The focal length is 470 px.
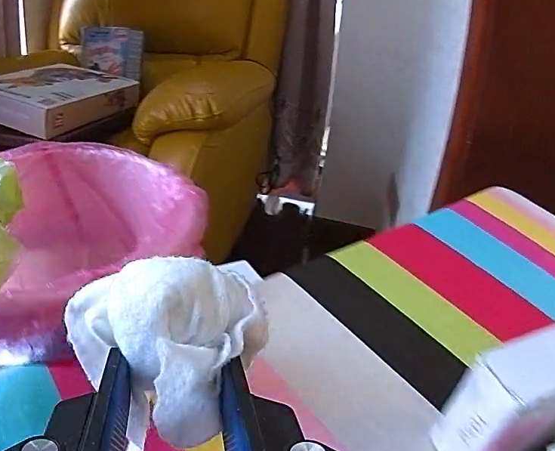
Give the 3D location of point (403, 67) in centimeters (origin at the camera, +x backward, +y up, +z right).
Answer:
(-141.1, 50.1, 42.3)

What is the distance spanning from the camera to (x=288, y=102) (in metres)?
1.73

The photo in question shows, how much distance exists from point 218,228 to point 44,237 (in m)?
0.76

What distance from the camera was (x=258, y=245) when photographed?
5.677 feet

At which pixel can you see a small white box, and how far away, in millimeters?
(525, 394), 172 millimeters

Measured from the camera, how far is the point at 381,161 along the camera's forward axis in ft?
5.18

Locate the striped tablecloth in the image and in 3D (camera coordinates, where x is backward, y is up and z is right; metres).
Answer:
(397, 296), at (-0.332, -0.050, 0.089)

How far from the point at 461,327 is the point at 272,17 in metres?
1.34

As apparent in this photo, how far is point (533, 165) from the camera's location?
658 millimetres

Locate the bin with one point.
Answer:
[110, 220]

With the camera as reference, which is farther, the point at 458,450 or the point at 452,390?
the point at 452,390

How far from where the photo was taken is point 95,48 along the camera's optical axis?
1.26 metres

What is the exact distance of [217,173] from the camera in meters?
1.06

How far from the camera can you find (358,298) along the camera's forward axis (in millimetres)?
326

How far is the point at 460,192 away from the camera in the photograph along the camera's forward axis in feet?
2.32

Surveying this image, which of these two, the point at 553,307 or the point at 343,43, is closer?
the point at 553,307

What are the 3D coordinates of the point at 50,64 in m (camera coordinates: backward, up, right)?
(-1.233, 0.502, -0.661)

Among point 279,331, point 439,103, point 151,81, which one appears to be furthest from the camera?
point 151,81

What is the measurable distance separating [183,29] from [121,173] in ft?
3.69

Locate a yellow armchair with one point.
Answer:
(193, 54)

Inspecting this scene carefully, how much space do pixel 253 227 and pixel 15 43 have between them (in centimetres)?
113.6
